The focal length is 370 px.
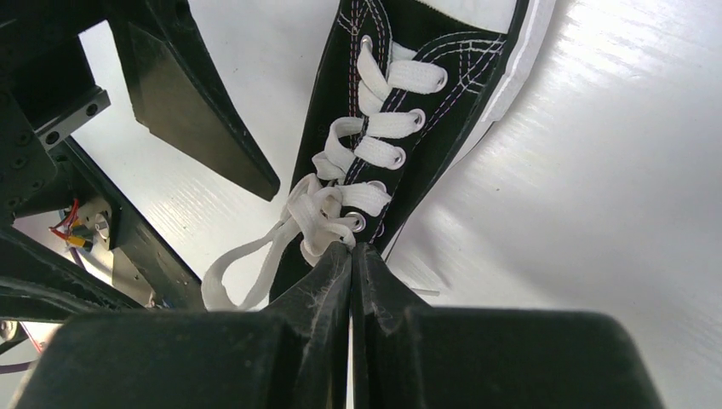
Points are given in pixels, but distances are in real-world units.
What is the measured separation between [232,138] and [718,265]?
0.192m

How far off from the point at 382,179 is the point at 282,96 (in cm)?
11.6

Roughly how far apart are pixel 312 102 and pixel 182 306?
0.282 meters

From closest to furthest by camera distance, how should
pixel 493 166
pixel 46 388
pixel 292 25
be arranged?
pixel 46 388
pixel 493 166
pixel 292 25

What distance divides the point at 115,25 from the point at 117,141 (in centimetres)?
27.9

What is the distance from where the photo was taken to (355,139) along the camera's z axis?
161 mm

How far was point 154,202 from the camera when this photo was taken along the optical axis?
35.4 cm

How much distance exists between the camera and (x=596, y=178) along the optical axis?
0.490ft

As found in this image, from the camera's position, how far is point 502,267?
0.590ft

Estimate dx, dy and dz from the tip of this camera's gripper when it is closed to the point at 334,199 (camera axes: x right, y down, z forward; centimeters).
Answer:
(-0.7, -2.0, 0.4)

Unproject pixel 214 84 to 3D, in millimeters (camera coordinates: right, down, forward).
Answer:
(-56, -46, 143)

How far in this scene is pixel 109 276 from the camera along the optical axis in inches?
17.99

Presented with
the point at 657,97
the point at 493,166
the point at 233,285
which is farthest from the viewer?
the point at 233,285

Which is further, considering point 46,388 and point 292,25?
point 292,25

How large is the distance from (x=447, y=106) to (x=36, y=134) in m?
0.162

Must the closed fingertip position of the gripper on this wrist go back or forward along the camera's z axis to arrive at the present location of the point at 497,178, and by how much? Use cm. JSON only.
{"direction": "forward", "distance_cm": 2.2}

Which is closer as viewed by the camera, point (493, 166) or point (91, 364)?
point (91, 364)

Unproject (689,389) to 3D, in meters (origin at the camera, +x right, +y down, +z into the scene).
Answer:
(0.136, 0.076, 0.149)

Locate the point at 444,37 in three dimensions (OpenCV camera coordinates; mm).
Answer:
(30, -58, 127)

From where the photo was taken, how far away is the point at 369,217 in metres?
0.153

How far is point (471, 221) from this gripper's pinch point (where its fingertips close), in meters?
0.068

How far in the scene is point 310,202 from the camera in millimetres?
148

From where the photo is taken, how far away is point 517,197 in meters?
0.168

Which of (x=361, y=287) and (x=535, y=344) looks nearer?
(x=535, y=344)

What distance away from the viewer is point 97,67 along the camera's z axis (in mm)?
354

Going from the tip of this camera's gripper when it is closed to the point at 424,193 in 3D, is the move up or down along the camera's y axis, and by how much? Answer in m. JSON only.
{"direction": "up", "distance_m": 0.022}

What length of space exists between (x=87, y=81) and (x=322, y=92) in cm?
10.3
